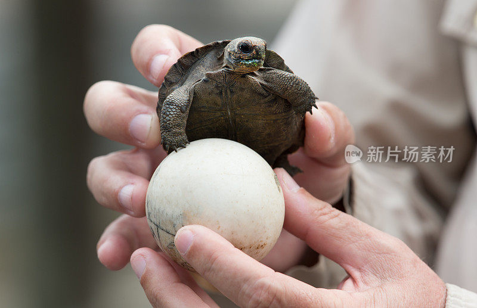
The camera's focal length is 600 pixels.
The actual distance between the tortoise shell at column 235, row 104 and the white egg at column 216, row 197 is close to 4cm.
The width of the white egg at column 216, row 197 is 5cm.
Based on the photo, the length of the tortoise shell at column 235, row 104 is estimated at 6cm.
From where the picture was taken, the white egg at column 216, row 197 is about 22cm away.
